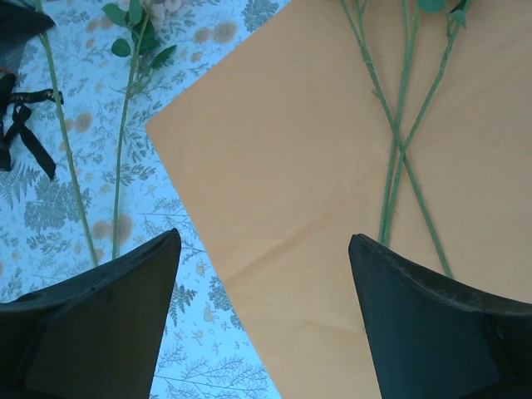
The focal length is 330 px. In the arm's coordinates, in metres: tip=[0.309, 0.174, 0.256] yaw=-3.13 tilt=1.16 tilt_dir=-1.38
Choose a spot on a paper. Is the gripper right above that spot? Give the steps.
Paper: pixel (272, 147)
Spot straight below the gripper: (345, 266)
Gap right in the picture ≈ -0.086 m
Gap up in the picture ≈ 0.154 m
Picture right, in the arm's axes = (cos(yaw), sin(yaw)) = (cos(-3.13), sin(-3.13)) = (-1.000, -0.012)
Picture up, in the arm's axes = (-sin(yaw), cos(yaw)) = (0.012, -1.000)
Move = gap right × picture right + gap up × picture up = -0.086 × (-1.000, -0.012) + 0.154 × (0.012, -1.000) = (0.088, -0.153) m
Goal = tip + move = (0.309, 0.174) + (0.088, -0.153) = (0.397, 0.021) m
Length of the move = √(0.088² + (-0.153)²) = 0.177 m
Lined up (within 0.02 m)? 0.177 ≥ 0.02, so no
